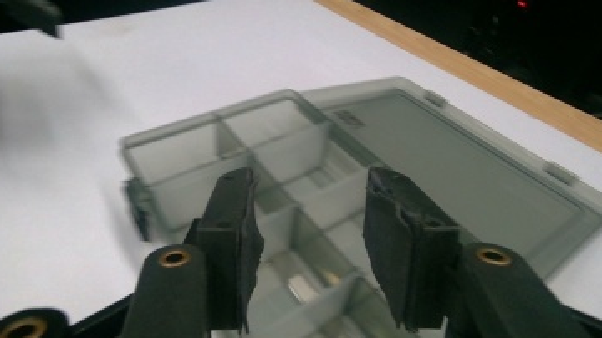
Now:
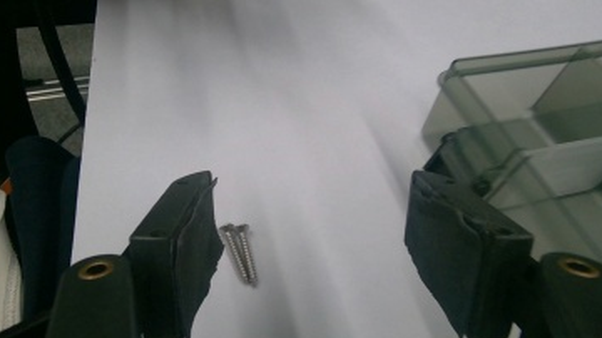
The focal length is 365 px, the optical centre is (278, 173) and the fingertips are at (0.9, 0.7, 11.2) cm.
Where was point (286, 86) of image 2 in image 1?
[36, 173]
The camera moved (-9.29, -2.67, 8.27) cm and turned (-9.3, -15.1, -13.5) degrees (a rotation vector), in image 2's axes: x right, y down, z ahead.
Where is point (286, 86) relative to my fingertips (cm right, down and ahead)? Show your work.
In image 1: (36, 173)
Lens distortion: small
Without the rotation = (36, 173) rotated by (9.3, 15.1, 13.5) degrees = (164, 76)
Disparity in x = 164 - 286 = -122 px
Pixels from centre = 164 - 278 = -114 px
Depth = (focal length * move right - pixels from centre * move ahead) / disparity = (365 * (-9.29) - (-114) * 8.27) / (-122) = (-3390.85 - (-942.78)) / (-122) = -2448.07 / (-122) = 20.1 cm
Right of the camera = (x - centre x) * depth / focal length = (286 - 278) * 20.1 / 365 = 0.4 cm
Down from the camera = (y - centre y) * depth / focal length = (86 - 173) * 20.1 / 365 = -4.8 cm
From the fingertips = (right, down, depth) - fingertips = (0.4, -4.8, 20.1) - (0.9, 0.7, 11.2) = (-0.5, -5.5, 8.9) cm
If I closed now, would that point be between the fingertips? no
